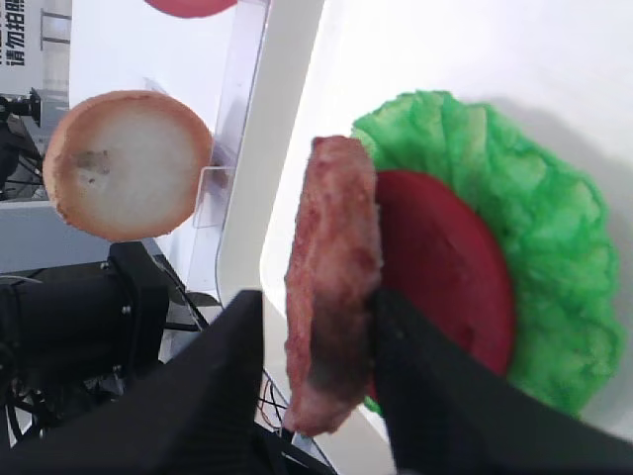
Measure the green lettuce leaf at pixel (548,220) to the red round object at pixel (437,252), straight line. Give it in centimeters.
Close to 3 centimetres.
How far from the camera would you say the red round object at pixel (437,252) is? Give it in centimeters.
Maybe 15 centimetres.
